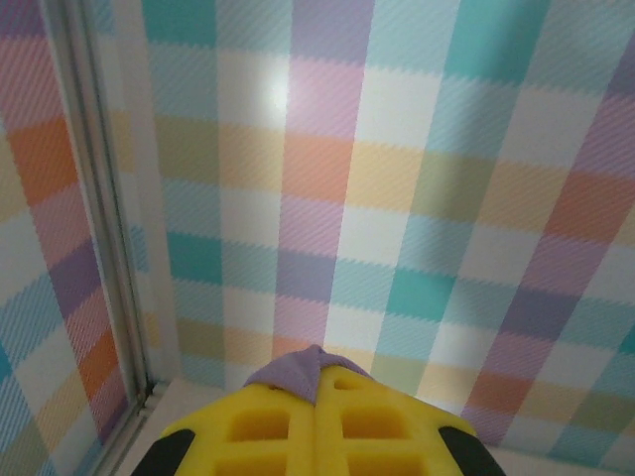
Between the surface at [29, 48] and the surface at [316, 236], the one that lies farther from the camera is the surface at [316, 236].
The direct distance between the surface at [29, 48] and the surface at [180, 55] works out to 15cm.
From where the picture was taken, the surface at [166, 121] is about 51cm away.
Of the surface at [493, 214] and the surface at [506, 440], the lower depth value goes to the surface at [493, 214].
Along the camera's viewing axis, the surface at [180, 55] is 46cm out.
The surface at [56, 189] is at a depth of 48cm.
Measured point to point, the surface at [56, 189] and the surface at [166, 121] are 16cm apart.
